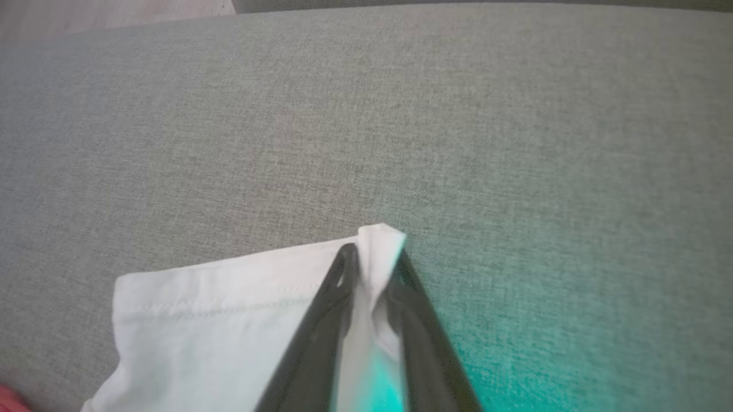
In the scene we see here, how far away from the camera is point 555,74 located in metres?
0.109

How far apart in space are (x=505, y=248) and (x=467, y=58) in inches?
3.31

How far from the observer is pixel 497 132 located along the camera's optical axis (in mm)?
105

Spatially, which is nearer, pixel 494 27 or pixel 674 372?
pixel 674 372

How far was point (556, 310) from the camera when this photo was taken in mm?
84

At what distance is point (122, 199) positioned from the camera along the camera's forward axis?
0.434 ft

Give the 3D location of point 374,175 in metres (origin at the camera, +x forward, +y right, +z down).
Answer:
(0.109, 0.003, -0.021)

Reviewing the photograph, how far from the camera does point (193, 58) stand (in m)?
0.155

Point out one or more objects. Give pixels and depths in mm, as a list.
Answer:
- white sleeve (218, 315): 100 mm

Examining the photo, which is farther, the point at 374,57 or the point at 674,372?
the point at 374,57

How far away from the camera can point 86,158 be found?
0.147 m

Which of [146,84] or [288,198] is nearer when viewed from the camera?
[288,198]

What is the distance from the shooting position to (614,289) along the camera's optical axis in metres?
0.083

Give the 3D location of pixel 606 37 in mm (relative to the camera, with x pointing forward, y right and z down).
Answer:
(111, 99, -79)

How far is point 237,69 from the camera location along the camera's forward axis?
14.3 cm

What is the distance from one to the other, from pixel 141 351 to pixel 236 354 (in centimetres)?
3.9

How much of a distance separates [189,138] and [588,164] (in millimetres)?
167

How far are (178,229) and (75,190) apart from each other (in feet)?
0.258
